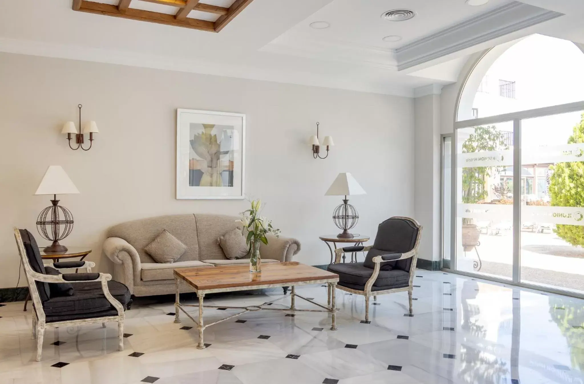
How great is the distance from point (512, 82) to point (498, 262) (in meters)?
2.59

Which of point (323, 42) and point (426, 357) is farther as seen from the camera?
point (323, 42)

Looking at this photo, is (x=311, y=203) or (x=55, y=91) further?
(x=311, y=203)

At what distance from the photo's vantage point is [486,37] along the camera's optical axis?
559 centimetres

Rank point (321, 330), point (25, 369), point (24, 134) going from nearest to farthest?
point (25, 369)
point (321, 330)
point (24, 134)

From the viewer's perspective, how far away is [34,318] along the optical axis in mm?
4191

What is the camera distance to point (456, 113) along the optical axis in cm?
779

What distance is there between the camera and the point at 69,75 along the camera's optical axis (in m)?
5.96

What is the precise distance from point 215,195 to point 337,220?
6.53ft

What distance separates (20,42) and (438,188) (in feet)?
20.6

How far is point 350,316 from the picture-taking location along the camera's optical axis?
5191mm

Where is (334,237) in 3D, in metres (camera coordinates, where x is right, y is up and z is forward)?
(0.59, -0.64, 6.95)

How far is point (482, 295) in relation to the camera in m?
6.19

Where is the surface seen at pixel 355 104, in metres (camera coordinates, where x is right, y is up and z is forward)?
(1.02, 1.40, 7.88)

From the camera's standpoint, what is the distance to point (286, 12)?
4766mm

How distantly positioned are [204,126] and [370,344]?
12.4 ft

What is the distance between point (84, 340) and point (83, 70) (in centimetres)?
336

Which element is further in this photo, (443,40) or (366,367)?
(443,40)

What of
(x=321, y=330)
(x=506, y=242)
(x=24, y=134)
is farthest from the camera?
(x=506, y=242)

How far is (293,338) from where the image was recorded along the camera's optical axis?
4398 millimetres

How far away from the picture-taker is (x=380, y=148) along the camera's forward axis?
8.12 metres

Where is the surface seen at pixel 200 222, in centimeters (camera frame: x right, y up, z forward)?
(-120, -40, 648)

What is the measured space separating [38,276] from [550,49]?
6470 millimetres
